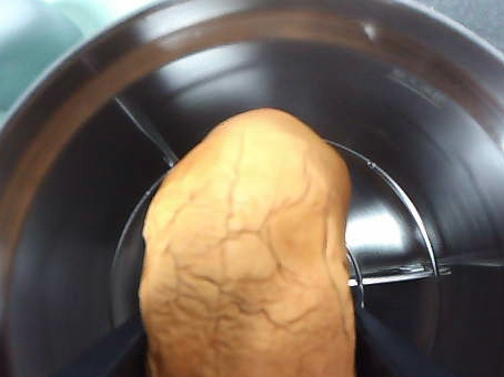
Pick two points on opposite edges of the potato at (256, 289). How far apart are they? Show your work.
Real size ≈ 4.1 cm
Opposite edges: (139, 289), (350, 289)
Size in pixels = 350 − 139 = 211 px
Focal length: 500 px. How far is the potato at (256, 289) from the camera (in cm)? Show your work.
Distance = focal length × real size ÷ size in pixels = 500 × 4.1 ÷ 211 = 9.7 cm
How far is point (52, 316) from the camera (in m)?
0.14
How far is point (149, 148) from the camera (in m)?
0.15
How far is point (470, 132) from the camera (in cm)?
12.7
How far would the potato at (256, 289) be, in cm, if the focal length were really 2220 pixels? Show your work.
Distance = focal length × real size ÷ size in pixels = 2220 × 4.1 ÷ 211 = 43.1 cm
